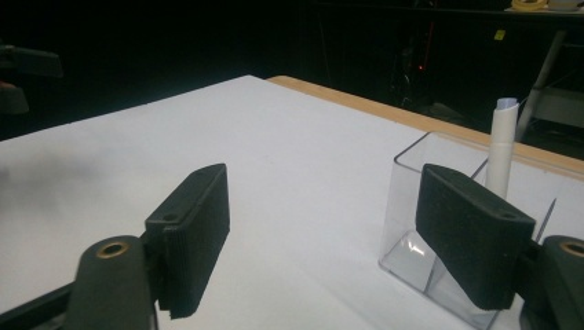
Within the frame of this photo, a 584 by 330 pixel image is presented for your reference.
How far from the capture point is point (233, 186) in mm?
344

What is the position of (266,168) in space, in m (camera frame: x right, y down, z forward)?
(-0.031, 0.005, 0.374)

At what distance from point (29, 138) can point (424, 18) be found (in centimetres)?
122.0

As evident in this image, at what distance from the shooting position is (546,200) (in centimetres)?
19.0

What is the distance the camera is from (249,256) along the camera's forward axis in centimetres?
25.6

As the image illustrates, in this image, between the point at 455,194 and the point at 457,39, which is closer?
the point at 455,194

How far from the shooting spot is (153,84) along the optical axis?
37.44 inches

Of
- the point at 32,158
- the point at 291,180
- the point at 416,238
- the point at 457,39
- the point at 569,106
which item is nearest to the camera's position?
the point at 416,238

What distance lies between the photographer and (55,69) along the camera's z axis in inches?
13.28

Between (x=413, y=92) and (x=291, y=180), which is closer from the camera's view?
(x=291, y=180)

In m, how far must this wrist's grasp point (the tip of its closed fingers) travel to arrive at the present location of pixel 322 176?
0.244

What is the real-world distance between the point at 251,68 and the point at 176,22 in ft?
1.240

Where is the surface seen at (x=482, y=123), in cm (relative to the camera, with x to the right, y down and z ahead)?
(107.6, -23.5, 167.6)

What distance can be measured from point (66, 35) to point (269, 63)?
780 mm

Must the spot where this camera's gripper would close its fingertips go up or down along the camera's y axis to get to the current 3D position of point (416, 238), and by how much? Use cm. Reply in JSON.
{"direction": "down", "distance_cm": 4.4}

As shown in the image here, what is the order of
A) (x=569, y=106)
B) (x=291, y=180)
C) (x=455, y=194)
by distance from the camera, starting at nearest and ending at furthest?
(x=455, y=194), (x=291, y=180), (x=569, y=106)

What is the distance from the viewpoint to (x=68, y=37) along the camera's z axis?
0.743 metres

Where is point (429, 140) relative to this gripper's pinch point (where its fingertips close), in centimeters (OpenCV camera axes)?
(9.3, -2.4, 10.9)

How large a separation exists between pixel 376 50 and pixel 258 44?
62.6 cm

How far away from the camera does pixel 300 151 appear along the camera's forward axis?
1.337 feet

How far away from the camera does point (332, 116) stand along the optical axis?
1.655 feet

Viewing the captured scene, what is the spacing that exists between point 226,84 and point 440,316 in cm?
60.9

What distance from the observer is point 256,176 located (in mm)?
359

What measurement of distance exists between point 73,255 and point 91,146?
0.758ft

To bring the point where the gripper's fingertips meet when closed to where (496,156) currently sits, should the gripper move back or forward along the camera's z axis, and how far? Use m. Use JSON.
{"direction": "forward", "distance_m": 0.083}

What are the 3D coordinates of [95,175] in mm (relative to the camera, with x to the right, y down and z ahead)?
(-245, 13, 371)

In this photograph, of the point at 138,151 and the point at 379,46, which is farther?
the point at 379,46
